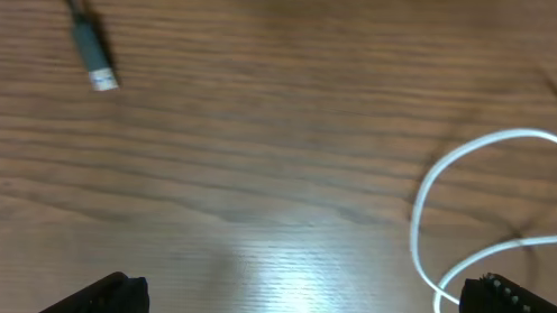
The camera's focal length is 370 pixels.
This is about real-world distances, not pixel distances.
[request] What's the as-the-crow-flies distance from pixel (88, 83) to pixel (339, 125)?
[reply] approx. 16.2 centimeters
[request] In this picture, how far from the camera is pixel (244, 152)?
[reply] approx. 24.2 centimeters
[request] is pixel (454, 311) further away than 20 centimeters from cam
Answer yes or no.
[reply] yes
[request] Give me the range from the camera to pixel (339, 125).
[reply] approx. 23.4 centimeters
[request] Hey, which is nearer the camera, pixel (231, 28) or pixel (56, 240)?
[reply] pixel (231, 28)
[request] I'd like the distance from the camera to pixel (161, 247).
[reply] approx. 25.9 centimeters
